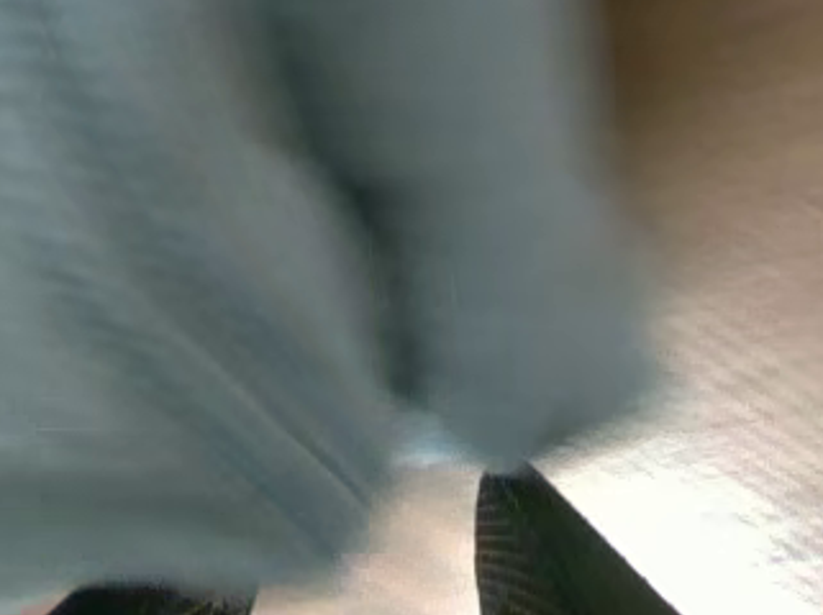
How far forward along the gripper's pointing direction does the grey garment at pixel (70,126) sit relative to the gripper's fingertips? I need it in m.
0.024 meters.

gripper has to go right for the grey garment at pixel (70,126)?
No.

